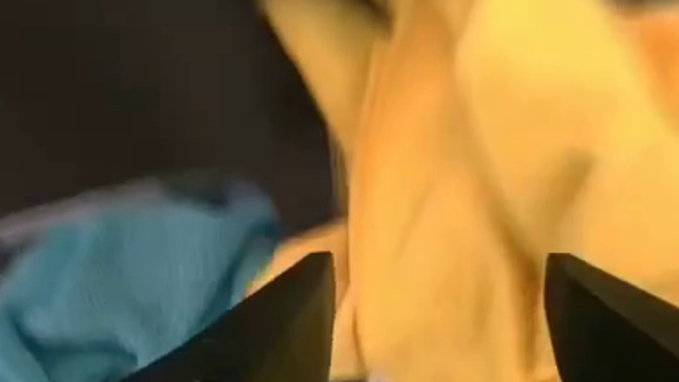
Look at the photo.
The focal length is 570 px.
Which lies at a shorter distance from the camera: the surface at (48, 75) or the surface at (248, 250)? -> the surface at (248, 250)
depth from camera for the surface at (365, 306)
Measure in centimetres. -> about 22.3 cm
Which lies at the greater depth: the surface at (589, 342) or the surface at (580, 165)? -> the surface at (580, 165)
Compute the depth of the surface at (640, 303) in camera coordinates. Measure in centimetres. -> about 8.0 cm
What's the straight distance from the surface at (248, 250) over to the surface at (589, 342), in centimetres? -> about 16.9 cm
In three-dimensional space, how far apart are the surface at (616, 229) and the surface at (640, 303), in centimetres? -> about 12.1 cm
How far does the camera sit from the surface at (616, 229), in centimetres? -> about 18.9 cm
